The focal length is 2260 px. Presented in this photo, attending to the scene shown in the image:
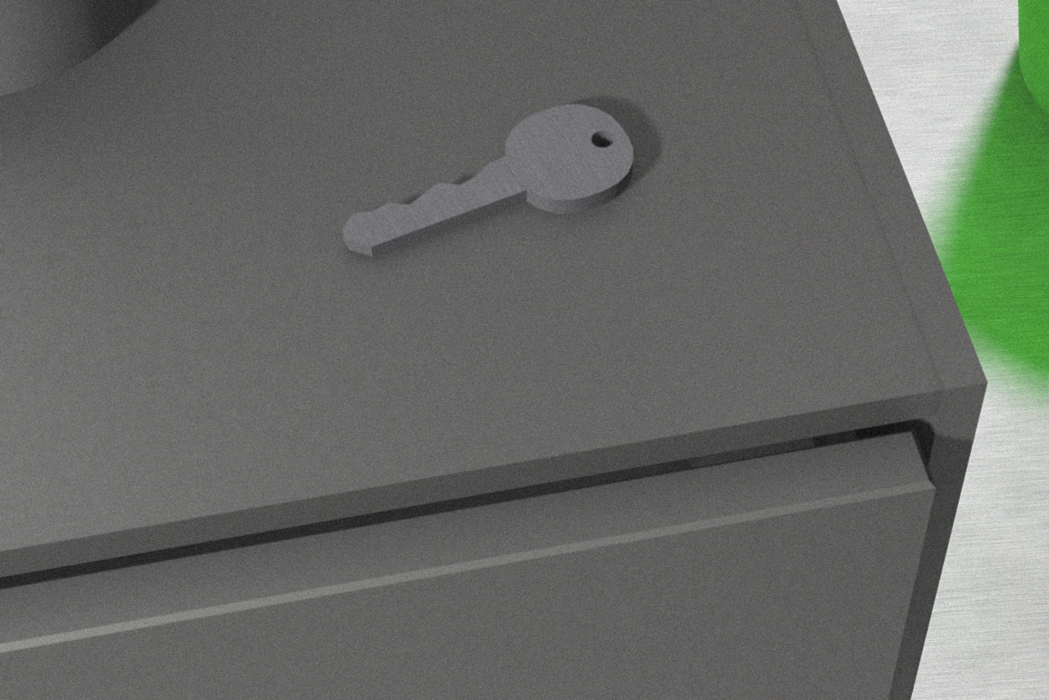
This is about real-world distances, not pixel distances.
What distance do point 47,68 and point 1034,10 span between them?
48.2cm

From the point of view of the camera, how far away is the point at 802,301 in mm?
381

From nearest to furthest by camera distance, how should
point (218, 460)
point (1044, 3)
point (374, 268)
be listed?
point (218, 460) → point (374, 268) → point (1044, 3)

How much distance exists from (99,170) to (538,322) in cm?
8.6

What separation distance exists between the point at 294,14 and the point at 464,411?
98 mm

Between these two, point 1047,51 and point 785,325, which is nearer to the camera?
point 785,325

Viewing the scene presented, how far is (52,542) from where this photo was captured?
0.35 m

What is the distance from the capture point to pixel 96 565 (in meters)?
0.53

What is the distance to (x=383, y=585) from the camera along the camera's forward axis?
36.1 centimetres

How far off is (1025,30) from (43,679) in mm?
558

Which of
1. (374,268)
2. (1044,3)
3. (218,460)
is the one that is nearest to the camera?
(218,460)

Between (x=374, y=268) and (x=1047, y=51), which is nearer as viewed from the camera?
(x=374, y=268)

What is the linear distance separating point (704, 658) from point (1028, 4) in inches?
18.62

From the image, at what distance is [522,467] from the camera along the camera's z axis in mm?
364

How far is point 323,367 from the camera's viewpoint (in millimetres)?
375

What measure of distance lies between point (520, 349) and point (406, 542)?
0.124 feet

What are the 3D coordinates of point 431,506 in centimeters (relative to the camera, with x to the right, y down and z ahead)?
(-2.2, 3.8, 54.2)

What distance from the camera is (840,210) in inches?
15.47

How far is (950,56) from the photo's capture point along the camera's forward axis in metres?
0.86

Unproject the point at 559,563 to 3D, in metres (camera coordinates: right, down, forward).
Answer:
(0.006, 0.035, 0.366)

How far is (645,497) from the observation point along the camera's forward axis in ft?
1.21

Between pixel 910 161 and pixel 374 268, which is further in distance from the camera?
pixel 910 161

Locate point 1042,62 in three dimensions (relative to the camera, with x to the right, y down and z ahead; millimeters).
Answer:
(189, -105, 823)
